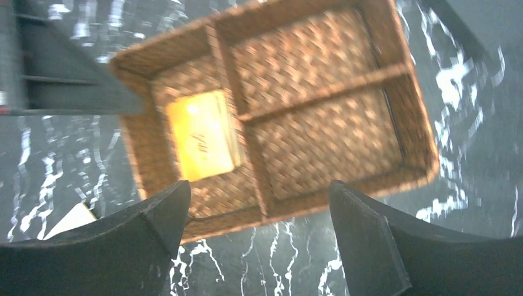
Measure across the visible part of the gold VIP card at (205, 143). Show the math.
Real size ≈ 9.0 cm
Edge pixels: (193, 95), (213, 175)
Size in pixels = √((213 - 193)² + (175 - 95)²) = 82 px
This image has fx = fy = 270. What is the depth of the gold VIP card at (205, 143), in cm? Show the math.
Depth = focal length · real size / size in pixels = 270 · 9.0 / 82 = 29.6 cm
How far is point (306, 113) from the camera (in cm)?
30.4
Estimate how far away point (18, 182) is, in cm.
36.2
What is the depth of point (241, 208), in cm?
31.8
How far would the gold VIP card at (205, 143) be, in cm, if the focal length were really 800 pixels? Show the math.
Depth = focal length · real size / size in pixels = 800 · 9.0 / 82 = 87.8 cm
